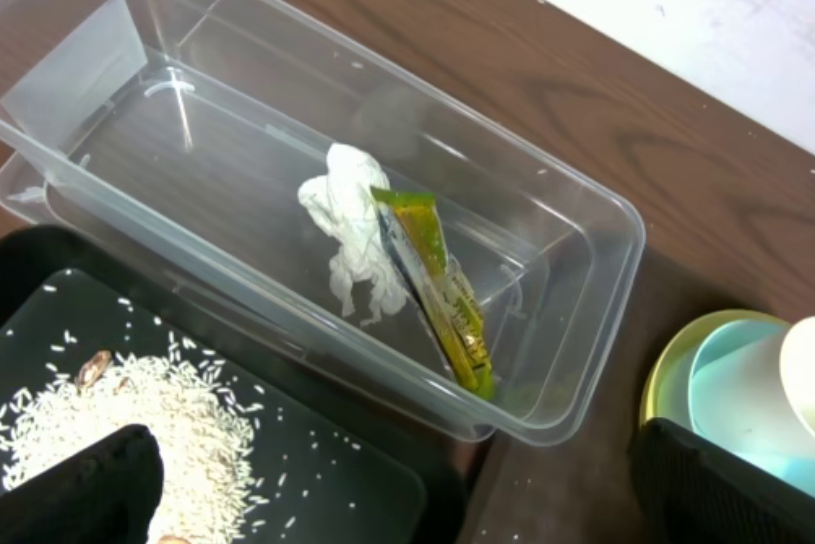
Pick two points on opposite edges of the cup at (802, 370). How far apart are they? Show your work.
Actual size ≈ 7.4 cm
Edges: (795, 457), (807, 318)
Size in the image = √((807 - 795)² + (457 - 318)²) = 140 px
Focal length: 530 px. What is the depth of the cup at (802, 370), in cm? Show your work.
Depth = focal length · actual size / size in the image = 530 · 7.4 / 140 = 28.0 cm
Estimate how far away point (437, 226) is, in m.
0.319
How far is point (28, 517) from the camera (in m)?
0.066
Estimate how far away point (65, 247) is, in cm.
29.4
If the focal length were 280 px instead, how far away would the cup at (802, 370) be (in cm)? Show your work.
Depth = focal length · actual size / size in the image = 280 · 7.4 / 140 = 14.8 cm
